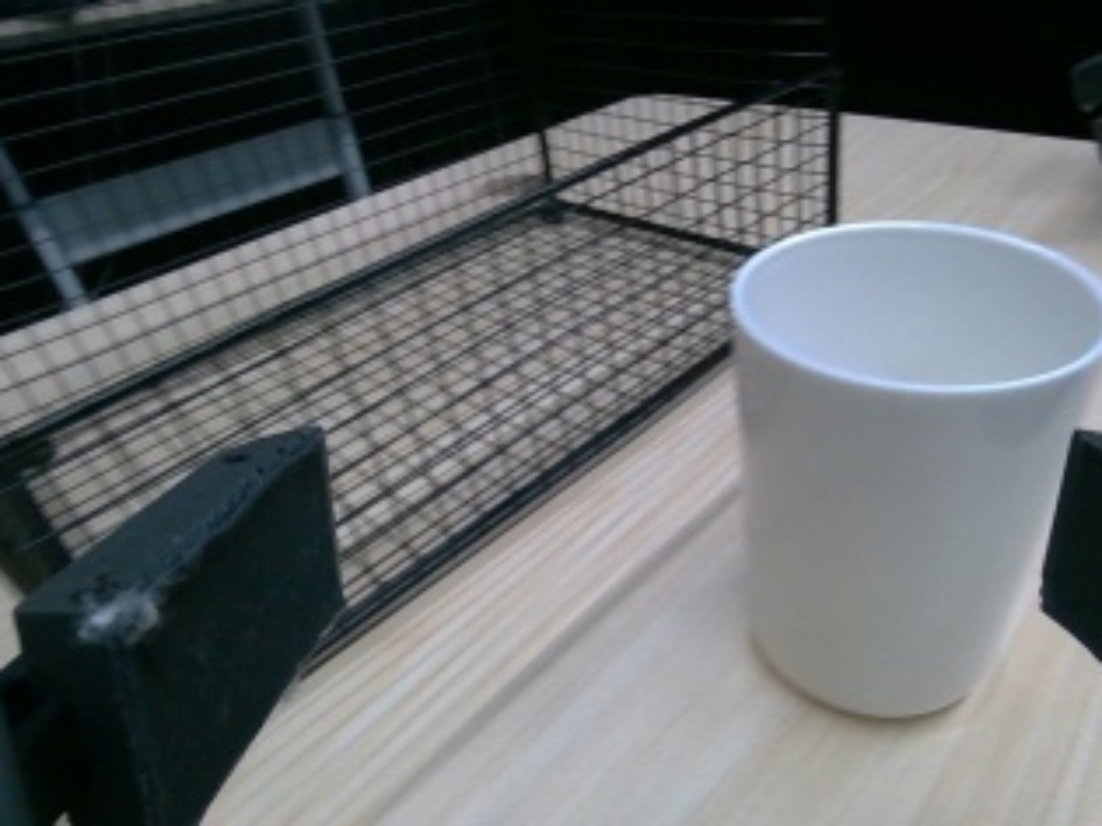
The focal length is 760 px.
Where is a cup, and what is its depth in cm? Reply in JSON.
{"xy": [921, 460], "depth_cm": 13.2}
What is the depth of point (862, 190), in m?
0.481
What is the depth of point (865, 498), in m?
0.142
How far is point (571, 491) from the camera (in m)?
0.269
